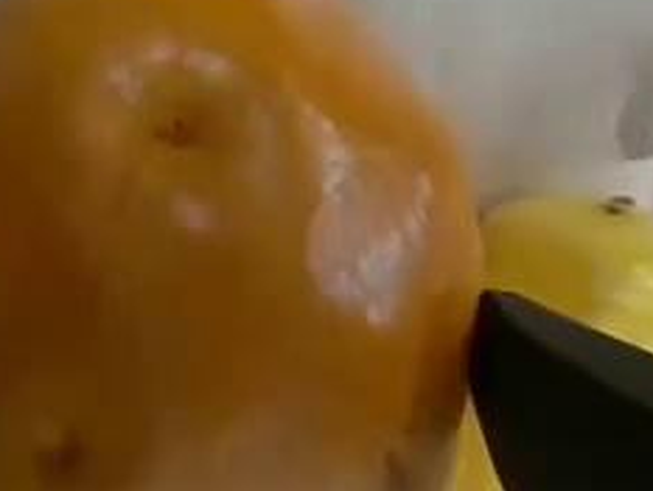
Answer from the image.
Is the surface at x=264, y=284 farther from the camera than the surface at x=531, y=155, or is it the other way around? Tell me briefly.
That would be the surface at x=531, y=155.
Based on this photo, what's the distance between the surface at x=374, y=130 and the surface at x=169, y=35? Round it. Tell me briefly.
2 centimetres
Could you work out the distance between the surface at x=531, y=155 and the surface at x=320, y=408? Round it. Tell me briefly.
My estimate is 8 centimetres.
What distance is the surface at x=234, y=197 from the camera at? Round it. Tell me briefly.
It's about 8 centimetres away.
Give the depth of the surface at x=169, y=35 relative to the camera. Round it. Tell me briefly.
It's 8 centimetres away.
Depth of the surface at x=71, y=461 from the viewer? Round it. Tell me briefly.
Depth: 9 centimetres.
